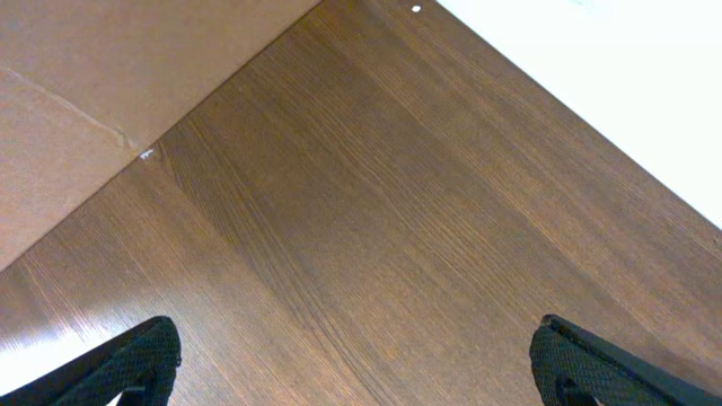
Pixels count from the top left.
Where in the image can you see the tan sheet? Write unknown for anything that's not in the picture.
(x=68, y=113)

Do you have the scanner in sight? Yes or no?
no

